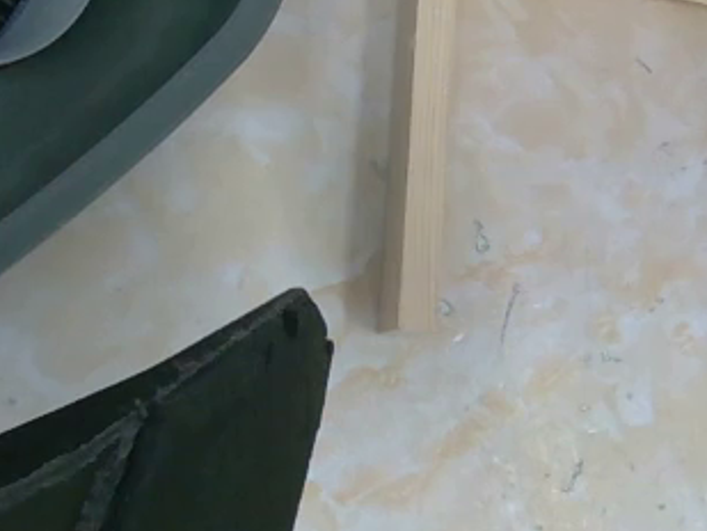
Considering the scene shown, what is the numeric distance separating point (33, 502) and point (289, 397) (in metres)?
0.057

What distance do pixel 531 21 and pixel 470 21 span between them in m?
0.023

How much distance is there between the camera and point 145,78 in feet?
0.955

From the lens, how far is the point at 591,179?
33.1 cm

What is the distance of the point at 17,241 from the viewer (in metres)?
0.231

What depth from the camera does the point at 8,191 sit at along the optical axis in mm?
287

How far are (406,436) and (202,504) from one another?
0.198 m

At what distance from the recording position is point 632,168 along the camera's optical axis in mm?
335

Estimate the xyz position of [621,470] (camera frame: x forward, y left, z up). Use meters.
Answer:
(0.320, -0.088, -0.068)

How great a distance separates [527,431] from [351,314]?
0.219 feet

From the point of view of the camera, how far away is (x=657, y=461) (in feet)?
1.059

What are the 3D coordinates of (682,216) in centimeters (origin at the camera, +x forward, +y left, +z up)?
(33.7, -11.6, 1.7)

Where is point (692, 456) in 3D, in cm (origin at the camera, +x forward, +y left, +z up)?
(32.6, -11.4, -6.6)

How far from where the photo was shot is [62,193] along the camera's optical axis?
0.233 m

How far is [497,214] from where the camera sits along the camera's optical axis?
322mm

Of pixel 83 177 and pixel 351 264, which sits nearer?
pixel 83 177

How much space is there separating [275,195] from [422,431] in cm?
8.3

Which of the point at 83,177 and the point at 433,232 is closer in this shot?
the point at 83,177

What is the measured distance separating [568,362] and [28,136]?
0.558 ft

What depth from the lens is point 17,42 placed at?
276 mm

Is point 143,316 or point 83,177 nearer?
point 83,177
